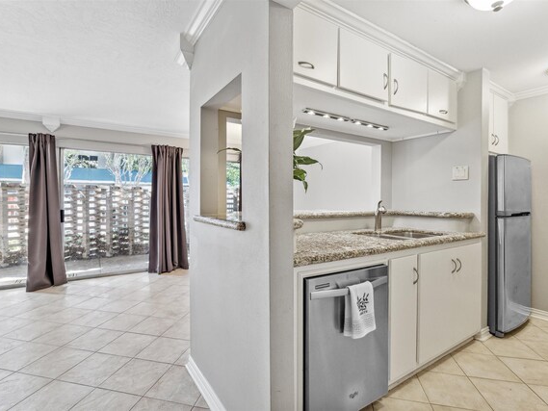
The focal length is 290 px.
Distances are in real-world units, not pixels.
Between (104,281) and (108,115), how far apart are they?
239 cm

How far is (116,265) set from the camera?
463 centimetres

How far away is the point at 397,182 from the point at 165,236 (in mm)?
3539

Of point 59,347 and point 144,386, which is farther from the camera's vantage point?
point 59,347

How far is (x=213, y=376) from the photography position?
1.64 metres

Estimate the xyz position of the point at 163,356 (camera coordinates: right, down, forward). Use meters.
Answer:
(-0.85, 1.15, 2.16)

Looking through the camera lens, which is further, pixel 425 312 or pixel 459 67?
pixel 459 67

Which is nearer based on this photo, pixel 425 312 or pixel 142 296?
pixel 425 312

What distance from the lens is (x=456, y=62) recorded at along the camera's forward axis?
7.63 ft

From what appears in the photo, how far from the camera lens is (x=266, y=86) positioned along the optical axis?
1132mm

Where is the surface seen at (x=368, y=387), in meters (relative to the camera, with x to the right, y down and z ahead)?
(0.49, 0.95, 1.51)

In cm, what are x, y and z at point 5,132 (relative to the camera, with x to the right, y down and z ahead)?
(-348, -95, 360)

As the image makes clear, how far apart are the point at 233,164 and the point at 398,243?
4044 millimetres

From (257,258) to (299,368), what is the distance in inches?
21.1

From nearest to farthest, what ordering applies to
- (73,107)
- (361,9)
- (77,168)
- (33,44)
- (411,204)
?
(361,9), (33,44), (411,204), (73,107), (77,168)

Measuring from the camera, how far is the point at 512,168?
2.53 meters

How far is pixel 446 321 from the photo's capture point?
2.05 metres

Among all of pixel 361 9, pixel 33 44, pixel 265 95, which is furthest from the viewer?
pixel 33 44

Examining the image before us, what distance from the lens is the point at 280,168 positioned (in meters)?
1.15

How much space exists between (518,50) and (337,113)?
143 cm

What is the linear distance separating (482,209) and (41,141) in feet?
16.8

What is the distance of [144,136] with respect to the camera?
15.2 feet

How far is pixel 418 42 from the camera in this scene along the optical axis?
2.03 metres
